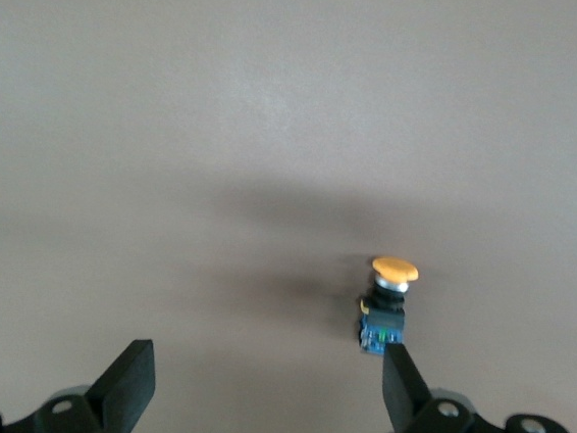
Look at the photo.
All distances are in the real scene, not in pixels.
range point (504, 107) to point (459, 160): 57mm.
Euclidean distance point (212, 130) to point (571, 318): 365mm.
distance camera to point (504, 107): 324mm.
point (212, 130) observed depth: 343mm.
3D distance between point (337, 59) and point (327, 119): 50mm.
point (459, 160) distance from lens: 334mm.
